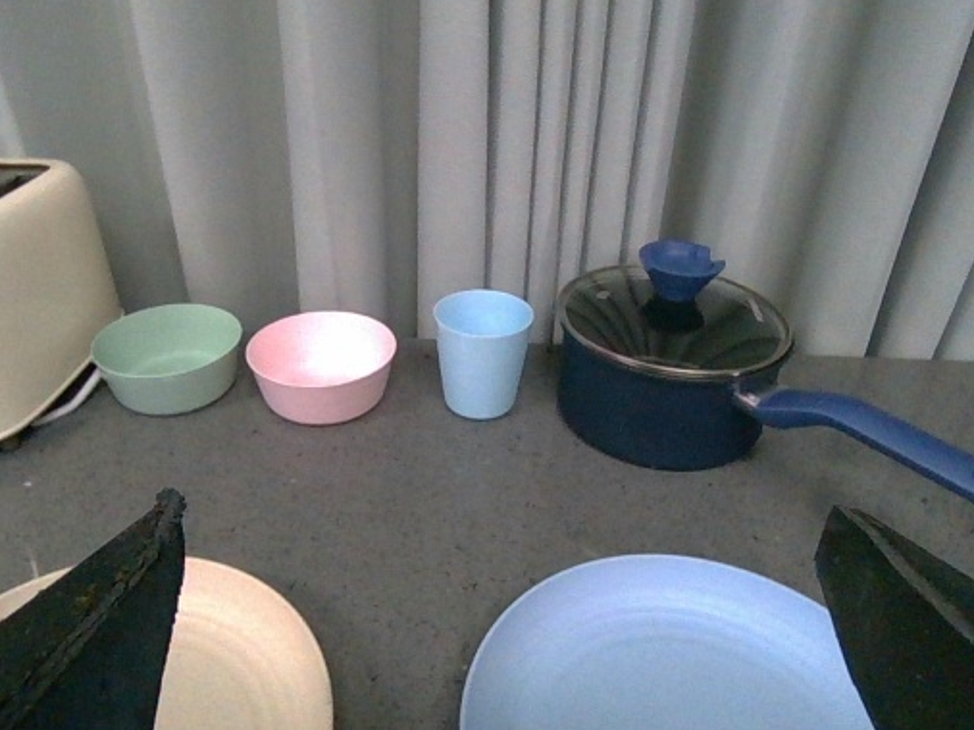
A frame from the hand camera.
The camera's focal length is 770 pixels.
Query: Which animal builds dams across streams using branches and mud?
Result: the beaver
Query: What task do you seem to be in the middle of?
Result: Probably handling or arranging kitchenware
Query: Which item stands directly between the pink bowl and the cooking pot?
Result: the light blue cup
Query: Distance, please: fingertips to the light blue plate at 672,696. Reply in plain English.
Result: The light blue plate at 672,696 is 0.335 metres away.
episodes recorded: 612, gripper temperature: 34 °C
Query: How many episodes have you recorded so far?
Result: 612 episodes
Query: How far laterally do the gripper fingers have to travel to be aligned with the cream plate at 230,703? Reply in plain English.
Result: 0.105 metres left, more or less.
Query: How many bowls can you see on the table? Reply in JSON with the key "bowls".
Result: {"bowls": 2}
